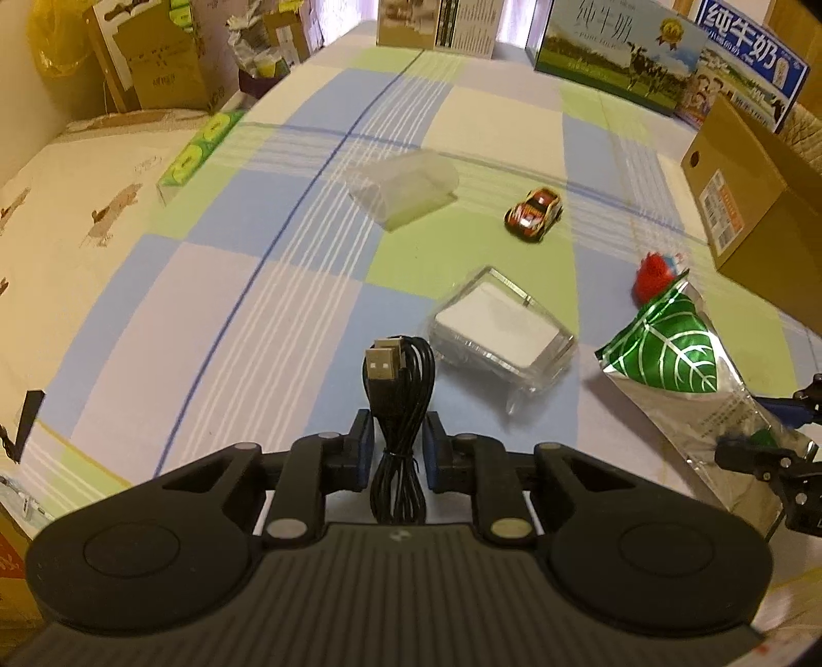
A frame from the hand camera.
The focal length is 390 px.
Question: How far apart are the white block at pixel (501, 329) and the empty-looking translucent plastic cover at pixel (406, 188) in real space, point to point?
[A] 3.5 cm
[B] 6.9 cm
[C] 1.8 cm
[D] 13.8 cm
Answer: D

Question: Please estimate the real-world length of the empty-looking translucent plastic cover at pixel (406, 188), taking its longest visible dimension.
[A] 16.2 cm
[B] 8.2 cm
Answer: B

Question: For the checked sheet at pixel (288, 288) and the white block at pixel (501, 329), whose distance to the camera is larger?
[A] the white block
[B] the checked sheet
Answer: B

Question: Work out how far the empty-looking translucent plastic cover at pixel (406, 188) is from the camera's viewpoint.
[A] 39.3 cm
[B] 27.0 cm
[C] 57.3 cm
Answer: B

